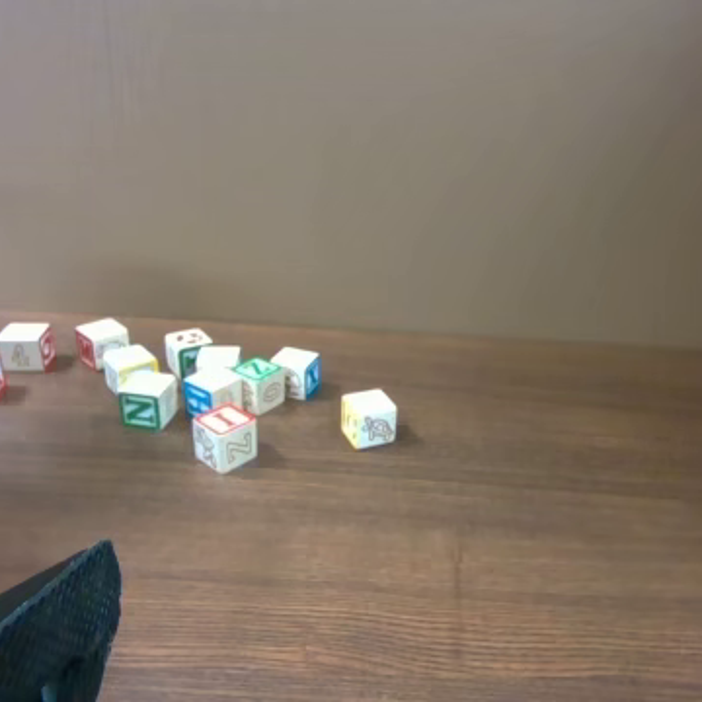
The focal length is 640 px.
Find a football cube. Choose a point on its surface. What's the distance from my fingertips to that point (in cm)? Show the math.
Where the fingertips would meet: pixel (423, 581), depth ≈ 9.5 cm
Football cube: pixel (225, 428), depth ≈ 40.4 cm
Forward = object depth − fingertip depth = 40.4 − 9.5 = 30.9 cm
Right of the fingertips ≈ -12.7 cm
Down from the fingertips ≈ 1.5 cm
Straight-line distance = √(forward² + right² + down²) = √(30.9² + (-12.7)² + 1.5²) = 33.4 cm
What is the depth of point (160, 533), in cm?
35.3
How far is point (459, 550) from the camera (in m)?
0.36
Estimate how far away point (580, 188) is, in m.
0.59
